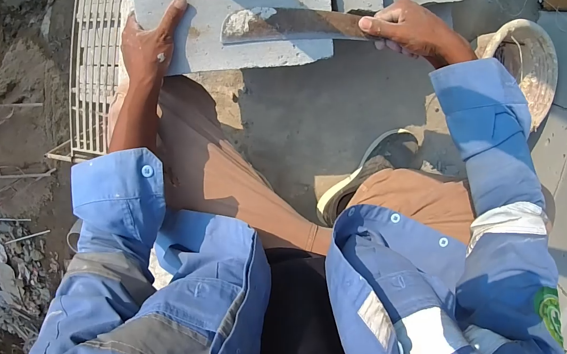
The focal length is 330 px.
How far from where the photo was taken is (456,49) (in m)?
0.346

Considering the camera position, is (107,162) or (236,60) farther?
(236,60)

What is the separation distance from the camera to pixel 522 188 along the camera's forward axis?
288 mm

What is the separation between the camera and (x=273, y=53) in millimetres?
437

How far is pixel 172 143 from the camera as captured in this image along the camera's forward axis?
18.37 inches

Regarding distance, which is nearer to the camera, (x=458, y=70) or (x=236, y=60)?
(x=458, y=70)

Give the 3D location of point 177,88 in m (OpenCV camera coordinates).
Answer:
(-0.170, -0.141, 0.495)

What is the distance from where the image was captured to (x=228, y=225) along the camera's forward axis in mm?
441

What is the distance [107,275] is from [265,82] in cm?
50.0

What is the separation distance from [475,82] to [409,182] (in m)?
0.293

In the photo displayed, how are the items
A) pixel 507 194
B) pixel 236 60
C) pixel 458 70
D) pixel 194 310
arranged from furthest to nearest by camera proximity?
pixel 236 60, pixel 458 70, pixel 507 194, pixel 194 310

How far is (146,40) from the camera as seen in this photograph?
0.393m

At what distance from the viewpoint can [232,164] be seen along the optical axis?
49.7 cm

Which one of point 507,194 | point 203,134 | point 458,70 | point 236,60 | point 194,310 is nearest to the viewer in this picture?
point 194,310

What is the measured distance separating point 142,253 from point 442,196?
448mm

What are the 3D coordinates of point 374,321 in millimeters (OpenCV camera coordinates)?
(68, 108, 219)

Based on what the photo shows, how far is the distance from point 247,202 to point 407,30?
1.101ft

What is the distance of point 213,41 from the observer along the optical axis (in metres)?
0.426

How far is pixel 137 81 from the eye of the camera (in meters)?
0.388

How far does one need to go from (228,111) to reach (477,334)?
2.022ft

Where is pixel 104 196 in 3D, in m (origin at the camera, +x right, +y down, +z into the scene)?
(-0.209, 0.026, 0.342)

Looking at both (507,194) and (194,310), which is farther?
(507,194)

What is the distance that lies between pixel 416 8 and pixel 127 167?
1.374 ft
